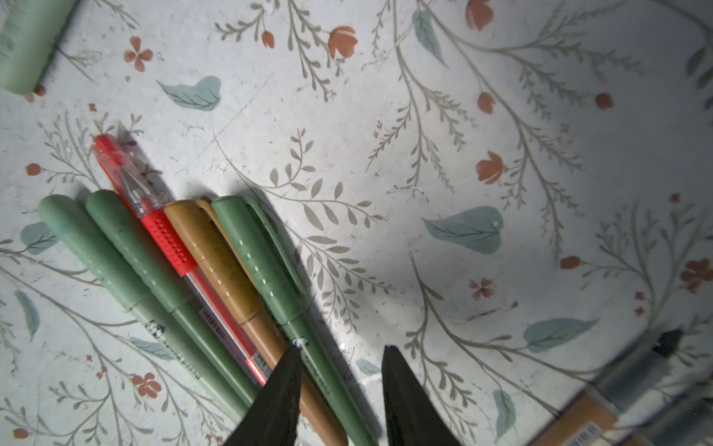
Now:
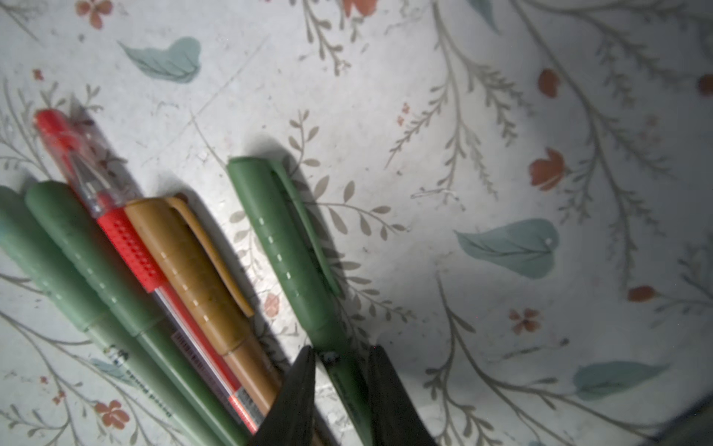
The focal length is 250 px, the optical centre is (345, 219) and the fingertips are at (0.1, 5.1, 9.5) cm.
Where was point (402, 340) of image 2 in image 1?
[385, 309]
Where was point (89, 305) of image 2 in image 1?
[134, 288]
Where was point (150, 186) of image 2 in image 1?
[181, 192]
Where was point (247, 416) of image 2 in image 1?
[261, 376]
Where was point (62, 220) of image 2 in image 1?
[114, 220]
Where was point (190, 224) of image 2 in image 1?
[214, 220]
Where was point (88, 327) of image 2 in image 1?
[132, 307]
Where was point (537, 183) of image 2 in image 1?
[483, 179]
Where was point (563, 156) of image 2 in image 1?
[501, 157]
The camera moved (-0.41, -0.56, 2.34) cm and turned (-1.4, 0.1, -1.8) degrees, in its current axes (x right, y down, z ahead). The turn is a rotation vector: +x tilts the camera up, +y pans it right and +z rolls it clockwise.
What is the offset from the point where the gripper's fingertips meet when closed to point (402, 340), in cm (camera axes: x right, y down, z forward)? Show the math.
In image 1: (385, 309)
Lens distortion: small
With the camera's turn undone = (385, 309) rotated by (1.4, -0.1, 1.8) degrees = (381, 303)
Shift in y = 303 - 340 = -37 px
Pixels from centre = 303 - 219 = 84 px
Depth = (focal length * move down - pixels from centre * move ahead) / shift = (250 * (-0.56) - 84 * 2.34) / (-37) = (-140 - 196.56) / (-37) = -336.56 / (-37) = 9.1 cm
Right of the camera: about 2.1 cm
Down from the camera: about 4.1 cm
Offset = (right, down, depth) - fingertips = (2.1, 4.1, 9.1) - (0.1, 5.1, 9.5) = (2.0, -1.0, -0.4) cm
Between the fingers? maybe
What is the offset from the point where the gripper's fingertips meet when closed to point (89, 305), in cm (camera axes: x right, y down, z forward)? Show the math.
In image 1: (134, 288)
Lens distortion: small
With the camera's turn undone = (134, 288) rotated by (1.4, -0.1, 1.8) degrees = (133, 275)
Shift in x = 133 - 89 = 44 px
Pixels from centre = 133 - 345 = -212 px
Depth = (focal length * move right - pixels from centre * move ahead) / shift = (250 * (-0.41) - (-212) * 2.34) / 44 = (-102.5 - (-496.08)) / 44 = 393.58 / 44 = 8.9 cm
Right of the camera: about -9.1 cm
Down from the camera: about 2.9 cm
Offset = (right, down, depth) - fingertips = (-9.1, 2.9, 8.9) - (0.1, 5.1, 9.5) = (-9.2, -2.2, -0.6) cm
Between the fingers? no
